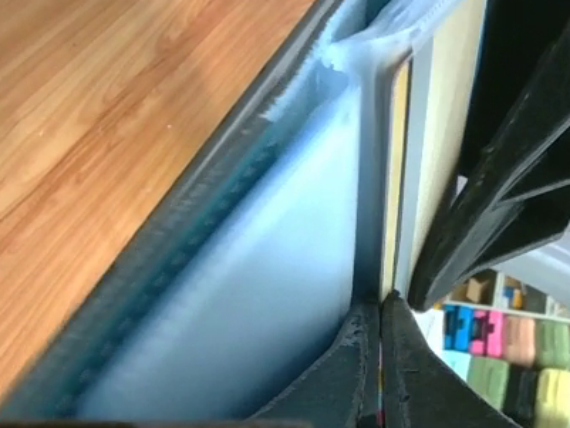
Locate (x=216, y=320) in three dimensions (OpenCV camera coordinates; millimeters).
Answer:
(-9, 15, 88)

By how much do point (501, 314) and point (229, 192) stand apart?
14.471 feet

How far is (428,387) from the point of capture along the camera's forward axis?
86mm

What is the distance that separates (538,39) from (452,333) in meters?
4.196

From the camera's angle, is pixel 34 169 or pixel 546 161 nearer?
pixel 546 161

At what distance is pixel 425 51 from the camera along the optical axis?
0.383ft

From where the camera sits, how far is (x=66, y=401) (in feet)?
0.242

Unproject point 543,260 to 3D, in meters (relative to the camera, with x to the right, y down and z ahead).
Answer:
(0.191, 0.035, 0.430)

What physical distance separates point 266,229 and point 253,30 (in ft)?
1.361

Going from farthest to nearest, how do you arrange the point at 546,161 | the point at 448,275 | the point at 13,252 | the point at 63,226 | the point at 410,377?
the point at 63,226 > the point at 13,252 > the point at 546,161 > the point at 448,275 > the point at 410,377

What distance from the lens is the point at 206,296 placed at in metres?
0.085

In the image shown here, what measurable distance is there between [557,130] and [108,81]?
25.1 cm

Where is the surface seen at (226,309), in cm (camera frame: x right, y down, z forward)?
(-0.8, 1.4, 8.9)

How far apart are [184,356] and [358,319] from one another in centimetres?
4.7

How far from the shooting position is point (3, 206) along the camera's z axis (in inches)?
11.39

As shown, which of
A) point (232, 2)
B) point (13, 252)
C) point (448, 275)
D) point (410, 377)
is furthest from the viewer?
point (232, 2)

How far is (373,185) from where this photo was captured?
0.372ft

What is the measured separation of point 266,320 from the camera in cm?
9.9

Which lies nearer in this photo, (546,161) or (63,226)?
(546,161)

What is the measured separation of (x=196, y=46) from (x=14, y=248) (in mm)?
181

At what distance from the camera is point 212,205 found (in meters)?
0.088

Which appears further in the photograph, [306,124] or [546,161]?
[546,161]

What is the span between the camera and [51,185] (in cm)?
31.3
